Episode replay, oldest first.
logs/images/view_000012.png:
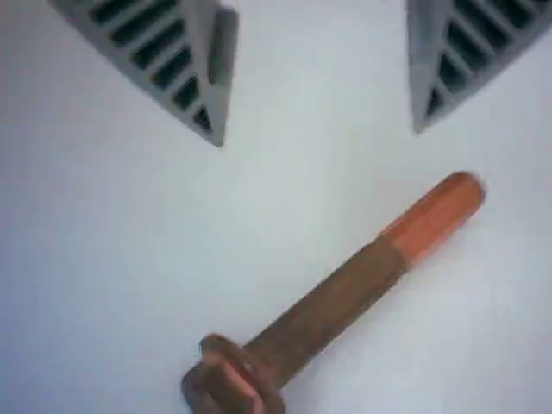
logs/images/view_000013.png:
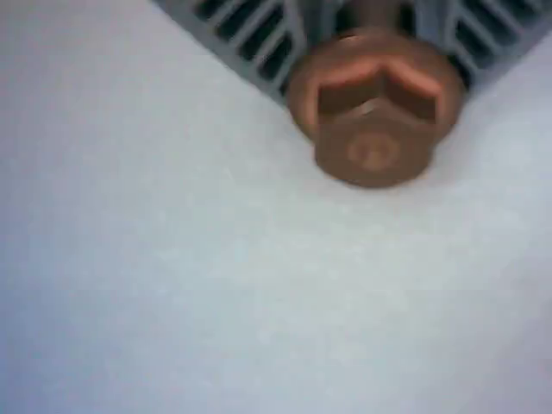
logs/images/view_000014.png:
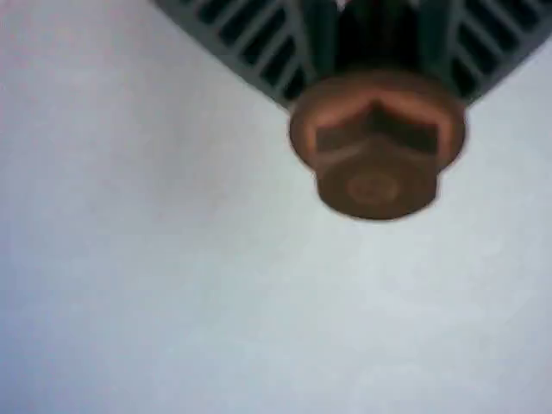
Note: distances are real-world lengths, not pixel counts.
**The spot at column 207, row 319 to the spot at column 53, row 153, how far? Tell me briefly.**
Close to 14.1 cm.

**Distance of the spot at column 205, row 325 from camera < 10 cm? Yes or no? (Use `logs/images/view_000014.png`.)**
no

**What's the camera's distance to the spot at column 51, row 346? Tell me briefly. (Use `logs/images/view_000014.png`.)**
About 24.0 cm from the camera.

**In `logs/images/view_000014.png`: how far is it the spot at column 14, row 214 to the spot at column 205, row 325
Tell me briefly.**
About 13.3 cm.

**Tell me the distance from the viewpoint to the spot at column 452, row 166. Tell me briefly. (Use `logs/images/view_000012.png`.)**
Its depth is about 17.6 cm.

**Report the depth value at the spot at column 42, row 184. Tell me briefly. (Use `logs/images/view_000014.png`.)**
Maybe 23.5 cm.

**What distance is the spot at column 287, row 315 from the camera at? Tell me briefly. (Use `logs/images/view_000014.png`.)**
The spot at column 287, row 315 sits about 26.8 cm away.

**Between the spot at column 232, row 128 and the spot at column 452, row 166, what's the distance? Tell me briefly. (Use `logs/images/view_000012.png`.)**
Around 10.1 cm.

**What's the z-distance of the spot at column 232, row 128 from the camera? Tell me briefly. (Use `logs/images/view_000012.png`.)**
Maybe 18.2 cm.

